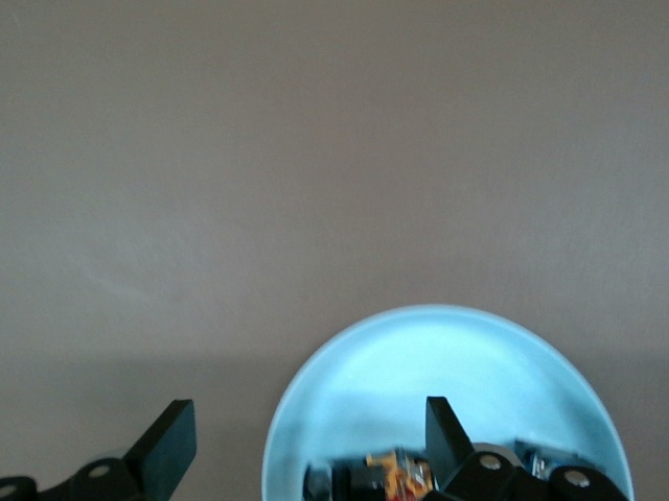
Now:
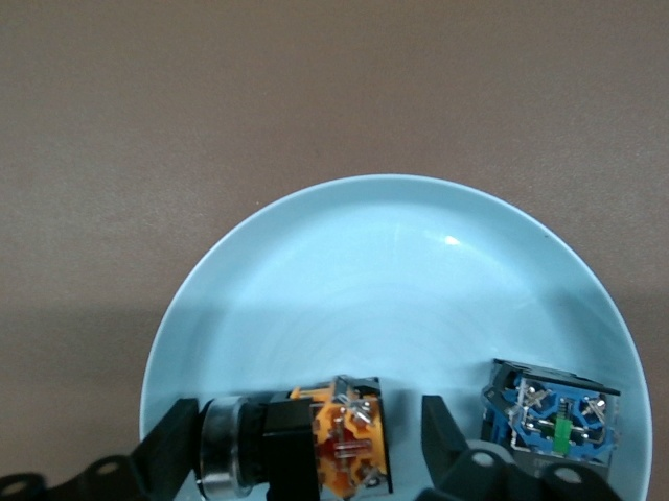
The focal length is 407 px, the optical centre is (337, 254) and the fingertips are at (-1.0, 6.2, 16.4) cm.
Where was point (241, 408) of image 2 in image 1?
[332, 472]
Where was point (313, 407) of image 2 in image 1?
[383, 472]
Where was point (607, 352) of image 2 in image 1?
[598, 438]
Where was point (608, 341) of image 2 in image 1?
[599, 430]
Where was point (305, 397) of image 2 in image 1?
[377, 464]
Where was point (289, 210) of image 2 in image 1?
[366, 328]
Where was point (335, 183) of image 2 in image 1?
[399, 311]
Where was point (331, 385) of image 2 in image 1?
[394, 455]
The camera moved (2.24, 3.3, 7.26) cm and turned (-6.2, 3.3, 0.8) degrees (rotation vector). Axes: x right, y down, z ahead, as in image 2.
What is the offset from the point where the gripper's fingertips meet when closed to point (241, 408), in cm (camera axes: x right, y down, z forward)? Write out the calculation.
Same point in image 1: (332, 472)
Lens distortion: small
Corrected for the turn = (332, 472) rotated by (6.2, -3.3, -0.8) degrees = (312, 419)
Disparity in x = 312 - 241 = 71 px
Pixels from centre = 312 - 337 = -25 px
Depth = (focal length · move right - pixels from centre · move ahead) / disparity = (407 · 2.24 - (-25) · 7.26) / 71 = (911.68 - (-181.5)) / 71 = 1093.18 / 71 = 15.4 cm
Right of the camera = (x - centre x) · depth / focal length = (241 - 337) · 15.4 / 407 = -3.6 cm
Down from the camera = (y - centre y) · depth / focal length = (408 - 254) · 15.4 / 407 = 5.8 cm
Offset = (right, down, depth) - fingertips = (-3.6, 5.8, 15.4) - (-1.0, 6.2, 16.4) = (-2.6, -0.4, -1.0) cm
Between the fingers? maybe
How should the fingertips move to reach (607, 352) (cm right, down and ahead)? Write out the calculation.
Same point in image 1: (598, 438)
Lens distortion: small
Corrected for the turn = (598, 438) rotated by (6.2, -3.3, -0.8) degrees = (559, 379)
Disparity in x = 559 - 607 = -48 px
Pixels from centre = 559 - 337 = 222 px
Depth = (focal length · move right - pixels from centre · move ahead) / disparity = (407 · 2.24 - 222 · 7.26) / (-48) = (911.68 - 1611.72) / (-48) = -700.04 / (-48) = 14.6 cm
Right of the camera = (x - centre x) · depth / focal length = (607 - 337) · 14.6 / 407 = 9.7 cm
Down from the camera = (y - centre y) · depth / focal length = (352 - 254) · 14.6 / 407 = 3.5 cm
Offset = (right, down, depth) - fingertips = (9.7, 3.5, 14.6) - (-1.0, 6.2, 16.4) = (10.7, -2.7, -1.8) cm
Between the fingers? no
